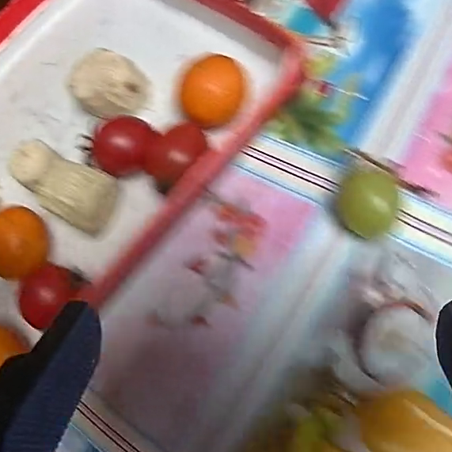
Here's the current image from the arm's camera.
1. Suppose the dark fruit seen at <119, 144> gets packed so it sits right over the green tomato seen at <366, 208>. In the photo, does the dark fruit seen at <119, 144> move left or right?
Right
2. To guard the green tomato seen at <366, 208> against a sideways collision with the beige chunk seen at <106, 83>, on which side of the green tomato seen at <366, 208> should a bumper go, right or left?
Left
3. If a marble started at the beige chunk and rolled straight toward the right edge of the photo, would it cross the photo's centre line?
Yes
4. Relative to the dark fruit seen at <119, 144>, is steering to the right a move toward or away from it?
Away from
